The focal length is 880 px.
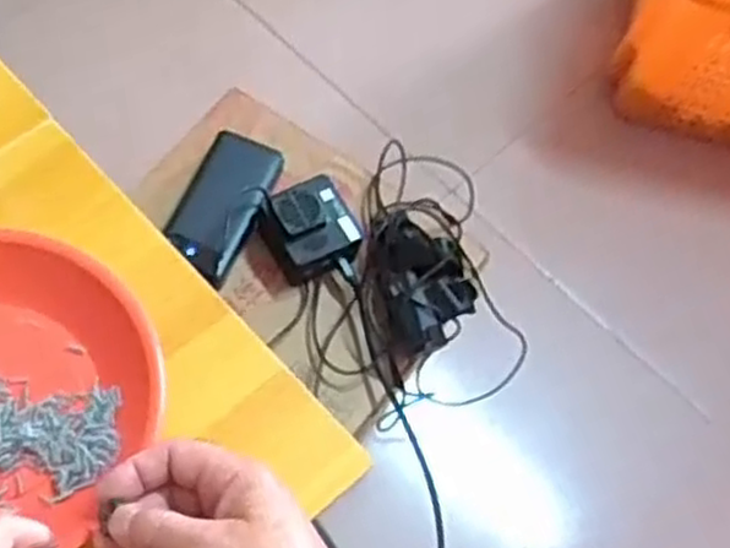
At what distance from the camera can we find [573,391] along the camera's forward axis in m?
1.374

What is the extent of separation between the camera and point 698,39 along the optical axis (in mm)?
1181

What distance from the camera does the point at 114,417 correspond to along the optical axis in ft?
1.498

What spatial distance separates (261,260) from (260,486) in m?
0.457

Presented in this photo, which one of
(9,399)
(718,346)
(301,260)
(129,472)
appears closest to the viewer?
(129,472)

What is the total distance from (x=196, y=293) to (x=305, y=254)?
299mm

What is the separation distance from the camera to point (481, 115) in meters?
1.287

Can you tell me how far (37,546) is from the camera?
382 millimetres

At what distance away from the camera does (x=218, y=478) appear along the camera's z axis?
0.403 metres

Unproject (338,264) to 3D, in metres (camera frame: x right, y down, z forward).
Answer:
(-0.027, -0.008, 0.834)

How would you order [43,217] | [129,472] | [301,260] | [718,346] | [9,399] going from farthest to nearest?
[718,346] → [301,260] → [43,217] → [9,399] → [129,472]

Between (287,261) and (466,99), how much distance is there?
531 mm

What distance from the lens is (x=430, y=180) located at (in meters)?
1.195

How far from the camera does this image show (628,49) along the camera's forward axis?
1.289 meters

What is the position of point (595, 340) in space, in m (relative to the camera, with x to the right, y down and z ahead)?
(0.308, 0.097, 1.286)

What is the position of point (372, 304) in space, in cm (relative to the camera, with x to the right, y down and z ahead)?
(0.5, 2.9, 80.8)

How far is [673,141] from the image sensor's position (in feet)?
4.475

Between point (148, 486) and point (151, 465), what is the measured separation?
11mm

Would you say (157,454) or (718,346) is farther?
(718,346)

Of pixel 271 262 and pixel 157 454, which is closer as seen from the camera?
pixel 157 454

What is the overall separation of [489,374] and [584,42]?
1.851ft

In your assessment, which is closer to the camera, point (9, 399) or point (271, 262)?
point (9, 399)

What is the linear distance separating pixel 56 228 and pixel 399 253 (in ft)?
1.179
